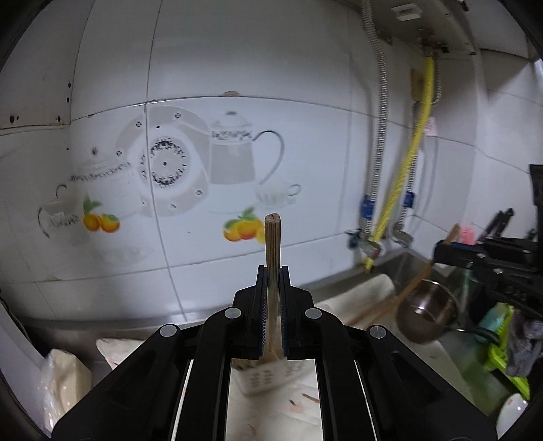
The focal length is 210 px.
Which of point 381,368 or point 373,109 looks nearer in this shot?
point 381,368

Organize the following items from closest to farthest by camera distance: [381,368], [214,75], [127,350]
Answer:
[381,368]
[214,75]
[127,350]

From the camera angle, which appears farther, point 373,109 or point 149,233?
point 373,109

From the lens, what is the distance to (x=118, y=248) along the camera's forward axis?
0.255 meters

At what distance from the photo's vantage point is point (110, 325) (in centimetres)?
27.4

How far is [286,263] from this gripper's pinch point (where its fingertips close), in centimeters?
27.6

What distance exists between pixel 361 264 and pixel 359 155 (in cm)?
28.6

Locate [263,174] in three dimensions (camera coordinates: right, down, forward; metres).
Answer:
(-0.016, -0.067, 0.310)

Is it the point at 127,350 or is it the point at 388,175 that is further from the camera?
the point at 388,175

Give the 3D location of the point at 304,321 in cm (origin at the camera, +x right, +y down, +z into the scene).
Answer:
(1.2, 4.0, 7.5)

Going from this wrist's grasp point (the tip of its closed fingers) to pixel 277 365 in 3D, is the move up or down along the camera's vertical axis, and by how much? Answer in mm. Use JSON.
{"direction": "down", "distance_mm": 176}

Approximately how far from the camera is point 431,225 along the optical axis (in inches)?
19.17

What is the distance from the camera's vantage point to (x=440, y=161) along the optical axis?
0.411 meters

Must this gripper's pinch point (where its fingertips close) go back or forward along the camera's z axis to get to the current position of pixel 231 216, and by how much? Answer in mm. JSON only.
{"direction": "forward", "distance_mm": 185}

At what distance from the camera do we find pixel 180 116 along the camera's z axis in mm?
230

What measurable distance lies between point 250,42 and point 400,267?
705 mm

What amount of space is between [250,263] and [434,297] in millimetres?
526

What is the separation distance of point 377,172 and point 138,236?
0.421 metres

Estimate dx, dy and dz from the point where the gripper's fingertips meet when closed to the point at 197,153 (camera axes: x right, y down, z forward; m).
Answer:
(-0.102, -0.123, 0.129)

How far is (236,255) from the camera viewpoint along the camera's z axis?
34.7cm

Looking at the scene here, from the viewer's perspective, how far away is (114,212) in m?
0.235

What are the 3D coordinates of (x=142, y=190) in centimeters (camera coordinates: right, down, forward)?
(-17.9, -3.9, 24.5)

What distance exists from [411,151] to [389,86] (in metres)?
0.159

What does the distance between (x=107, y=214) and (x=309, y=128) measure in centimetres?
33.5

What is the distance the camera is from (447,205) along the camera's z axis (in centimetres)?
42.5

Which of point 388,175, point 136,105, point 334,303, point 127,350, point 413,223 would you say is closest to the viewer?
point 136,105

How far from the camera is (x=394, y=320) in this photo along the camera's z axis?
1.456 ft
